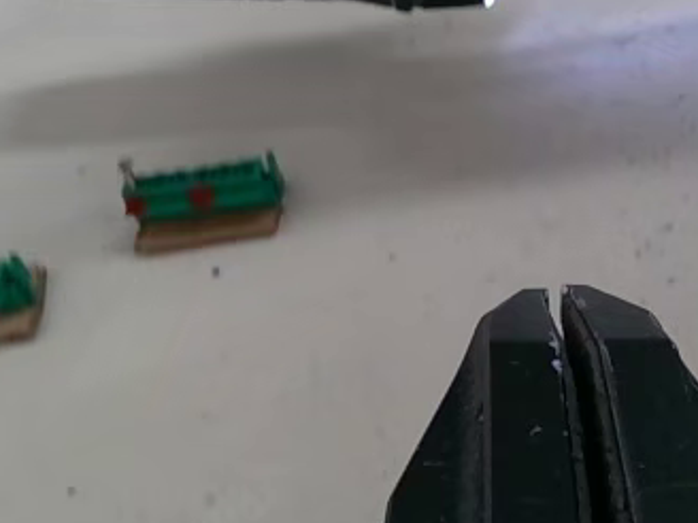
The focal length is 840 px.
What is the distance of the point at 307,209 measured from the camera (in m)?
0.266

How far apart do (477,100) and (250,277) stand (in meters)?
0.101

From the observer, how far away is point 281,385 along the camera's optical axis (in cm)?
22.4

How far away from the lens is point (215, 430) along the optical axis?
21.9cm

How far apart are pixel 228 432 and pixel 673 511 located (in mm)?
169

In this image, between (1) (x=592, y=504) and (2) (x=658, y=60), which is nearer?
(1) (x=592, y=504)

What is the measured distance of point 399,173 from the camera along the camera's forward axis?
0.885 feet

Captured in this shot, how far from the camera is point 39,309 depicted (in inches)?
10.03

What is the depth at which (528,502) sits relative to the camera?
6.2 cm

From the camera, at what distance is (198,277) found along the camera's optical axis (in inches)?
10.05

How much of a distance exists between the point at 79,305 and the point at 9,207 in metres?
0.056

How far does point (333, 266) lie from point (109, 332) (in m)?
0.065

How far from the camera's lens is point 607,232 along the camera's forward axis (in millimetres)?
239

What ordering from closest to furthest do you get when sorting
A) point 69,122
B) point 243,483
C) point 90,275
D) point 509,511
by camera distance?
point 509,511, point 243,483, point 90,275, point 69,122

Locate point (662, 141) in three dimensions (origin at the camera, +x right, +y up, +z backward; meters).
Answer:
(0.102, 0.039, -0.261)

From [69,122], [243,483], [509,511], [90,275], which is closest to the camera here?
[509,511]

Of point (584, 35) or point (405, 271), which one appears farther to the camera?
point (584, 35)

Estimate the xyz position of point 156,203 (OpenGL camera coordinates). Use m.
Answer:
(-0.057, 0.018, -0.262)

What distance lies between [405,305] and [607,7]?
161mm

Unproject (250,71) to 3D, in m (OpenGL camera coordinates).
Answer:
(-0.036, 0.070, -0.316)

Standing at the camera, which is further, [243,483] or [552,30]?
[552,30]

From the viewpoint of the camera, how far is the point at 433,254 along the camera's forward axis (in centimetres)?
24.5

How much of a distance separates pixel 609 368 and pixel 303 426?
150 mm
